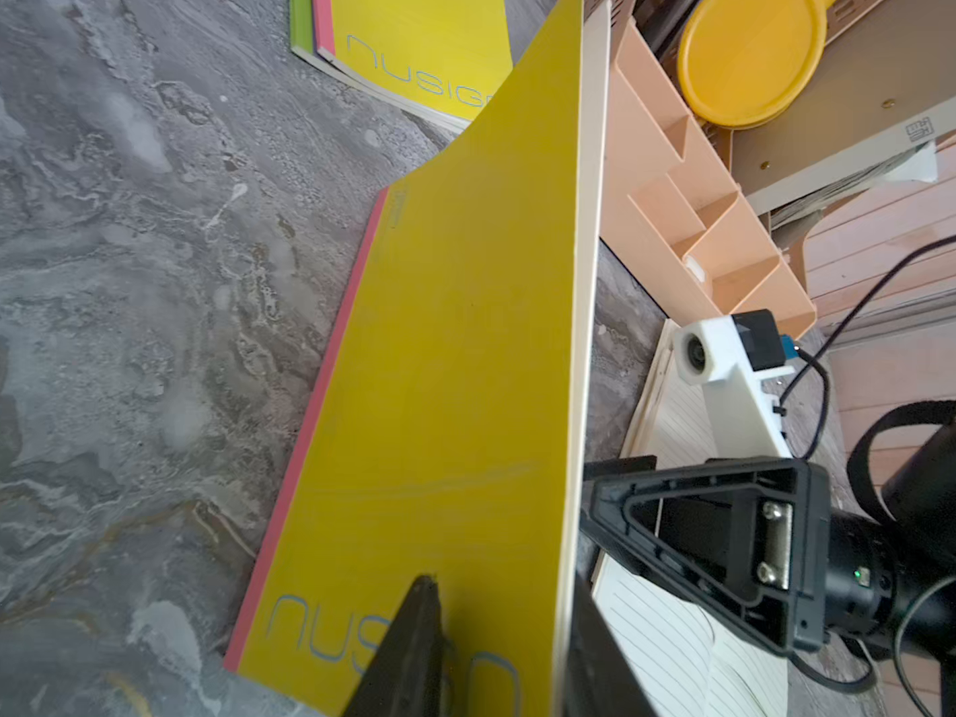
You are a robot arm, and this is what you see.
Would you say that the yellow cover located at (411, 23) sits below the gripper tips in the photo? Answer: no
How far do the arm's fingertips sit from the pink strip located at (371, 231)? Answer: 190 mm
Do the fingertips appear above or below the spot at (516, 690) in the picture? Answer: above
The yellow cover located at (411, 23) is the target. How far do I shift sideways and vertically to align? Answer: left: 55 mm, up: 123 mm
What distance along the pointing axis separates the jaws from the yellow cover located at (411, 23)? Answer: 286 mm
